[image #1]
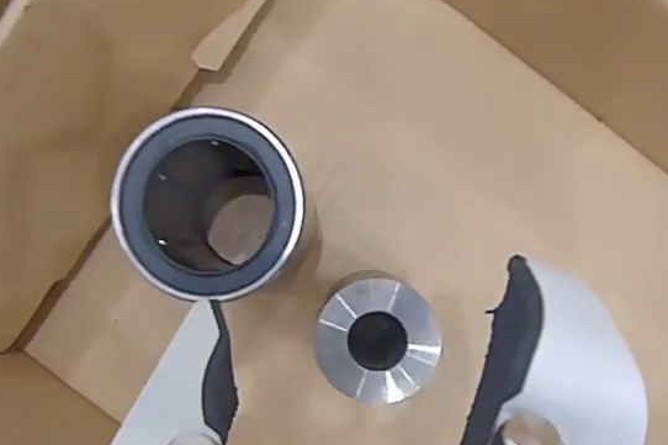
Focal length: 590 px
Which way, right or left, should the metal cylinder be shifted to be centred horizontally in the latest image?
right
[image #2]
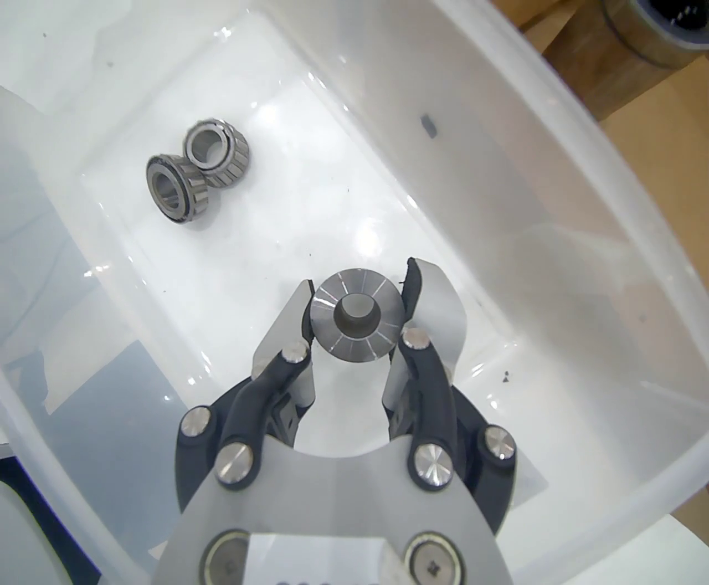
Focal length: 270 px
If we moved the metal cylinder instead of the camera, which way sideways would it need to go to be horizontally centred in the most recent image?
left
